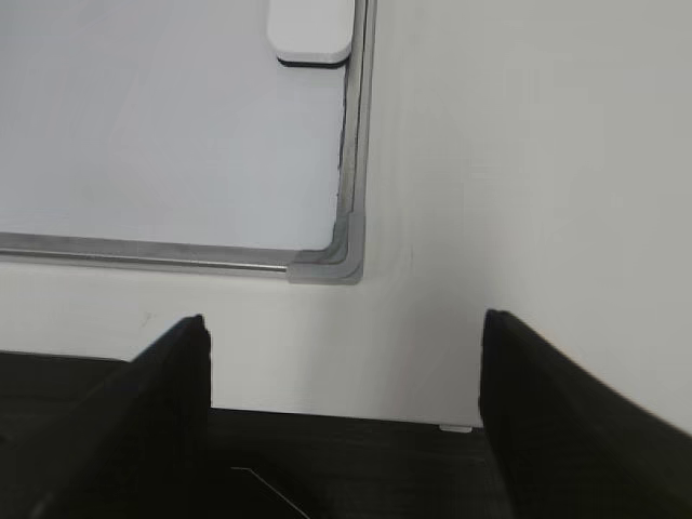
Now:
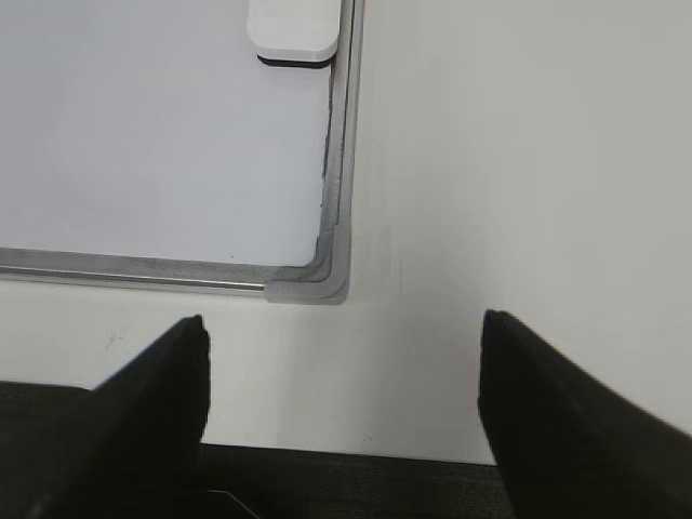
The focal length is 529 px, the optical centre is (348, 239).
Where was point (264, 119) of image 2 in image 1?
[284, 116]
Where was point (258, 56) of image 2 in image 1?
[278, 58]
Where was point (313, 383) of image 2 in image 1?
[331, 355]
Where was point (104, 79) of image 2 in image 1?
[137, 81]
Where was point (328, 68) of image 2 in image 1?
[342, 68]
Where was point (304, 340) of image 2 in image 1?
[323, 317]
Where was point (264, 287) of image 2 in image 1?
[286, 269]
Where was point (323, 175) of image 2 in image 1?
[339, 167]
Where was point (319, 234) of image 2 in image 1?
[336, 220]
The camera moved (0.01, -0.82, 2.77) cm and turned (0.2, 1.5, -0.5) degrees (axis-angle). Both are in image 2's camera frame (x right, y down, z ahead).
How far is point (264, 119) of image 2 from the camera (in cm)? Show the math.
Match in image 1: (284, 116)
Lens distortion: small
Without the rotation = (284, 116) rotated by (-0.2, -1.5, 0.5) degrees = (271, 117)
Disparity in x = 271 − 264 = 7 px, too small to triangulate
Depth ≈ 34.8 cm
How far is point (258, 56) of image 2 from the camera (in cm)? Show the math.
Match in image 1: (278, 58)
Lens distortion: small
Without the rotation = (278, 58) rotated by (-0.2, -1.5, 0.5) degrees = (266, 59)
Disparity in x = 266 − 258 = 8 px, too small to triangulate
Depth ≈ 36.0 cm
